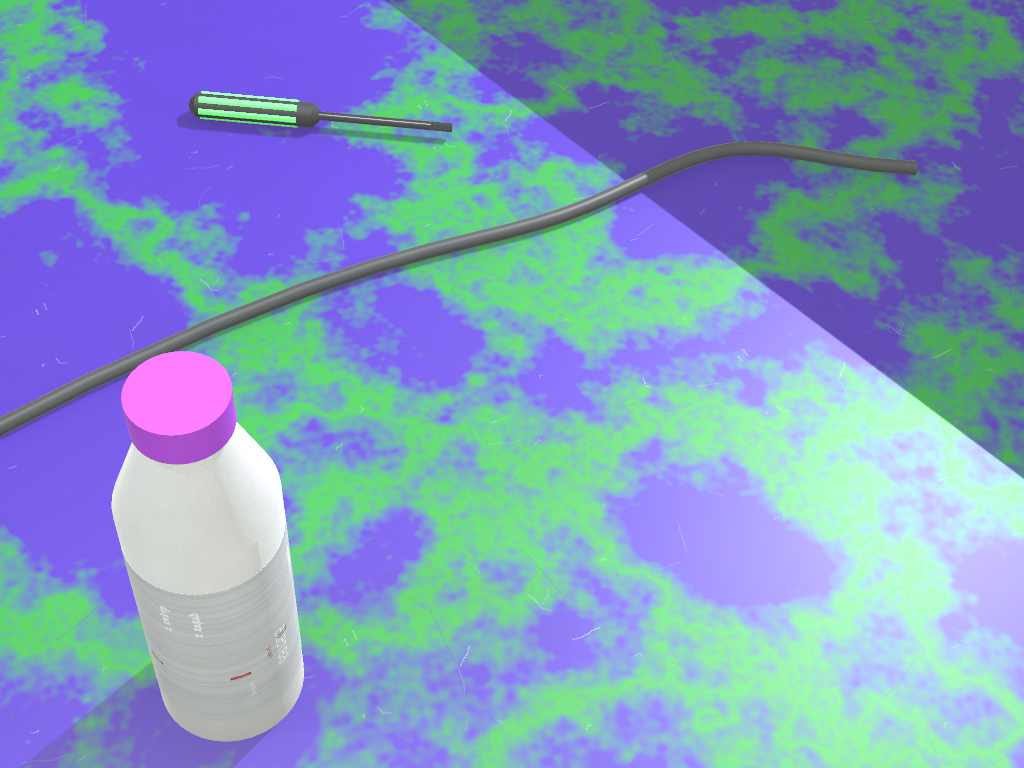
foreground pick, the bottle at column 207, row 551 vs the screwdriver at column 288, row 112 = the bottle
the screwdriver at column 288, row 112–the spot at pixel column 876, row 455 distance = 31.3 centimeters
distance camera to the spot at pixel column 149, row 365 = 42.8 centimeters
the spot at pixel column 232, row 562 distance from viewpoint = 44.8 centimeters
camera proximity the spot at pixel column 244, row 443 vs the spot at pixel column 133, row 27 = the spot at pixel column 244, row 443
the spot at pixel column 205, row 675 z distance from camera = 49.2 centimeters
the spot at pixel column 876, row 455 observed depth = 61.8 centimeters
